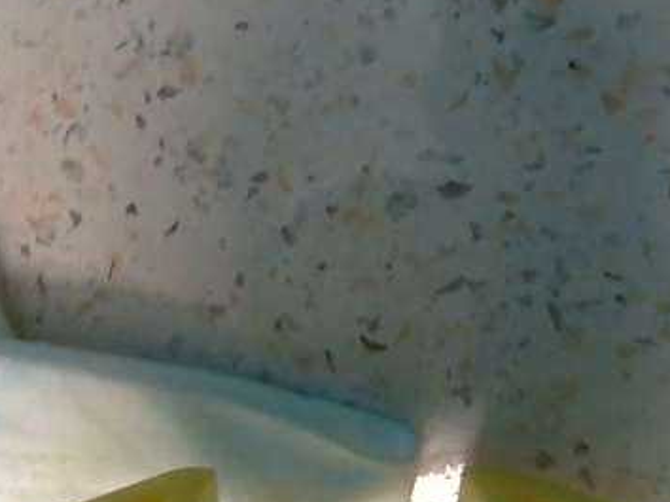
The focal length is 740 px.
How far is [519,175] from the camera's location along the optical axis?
84 mm

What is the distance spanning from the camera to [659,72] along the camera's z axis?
77 mm

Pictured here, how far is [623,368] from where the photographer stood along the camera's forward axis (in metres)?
0.087

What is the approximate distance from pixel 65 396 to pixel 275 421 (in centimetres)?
2.9

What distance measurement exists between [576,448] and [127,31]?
0.075 m

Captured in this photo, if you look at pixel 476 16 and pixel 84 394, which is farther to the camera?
pixel 84 394

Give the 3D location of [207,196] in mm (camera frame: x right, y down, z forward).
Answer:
(-16, -7, 95)

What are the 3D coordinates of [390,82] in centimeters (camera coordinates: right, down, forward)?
(0.6, -1.9, 8.5)

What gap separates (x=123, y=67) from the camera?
0.304ft

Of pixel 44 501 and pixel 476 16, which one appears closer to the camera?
pixel 476 16

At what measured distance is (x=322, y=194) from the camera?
0.091 m

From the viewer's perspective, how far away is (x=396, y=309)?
0.092 m

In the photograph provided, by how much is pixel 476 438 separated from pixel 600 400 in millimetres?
16

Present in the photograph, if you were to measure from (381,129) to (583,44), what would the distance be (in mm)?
24

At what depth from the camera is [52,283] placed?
0.104 m

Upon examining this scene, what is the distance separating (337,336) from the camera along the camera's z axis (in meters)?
0.095

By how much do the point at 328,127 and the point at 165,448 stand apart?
5.0cm

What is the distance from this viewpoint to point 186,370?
102 millimetres

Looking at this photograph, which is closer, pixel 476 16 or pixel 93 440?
pixel 476 16

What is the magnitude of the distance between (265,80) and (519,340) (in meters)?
0.043

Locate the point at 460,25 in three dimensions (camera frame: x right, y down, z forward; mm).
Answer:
(14, -25, 81)
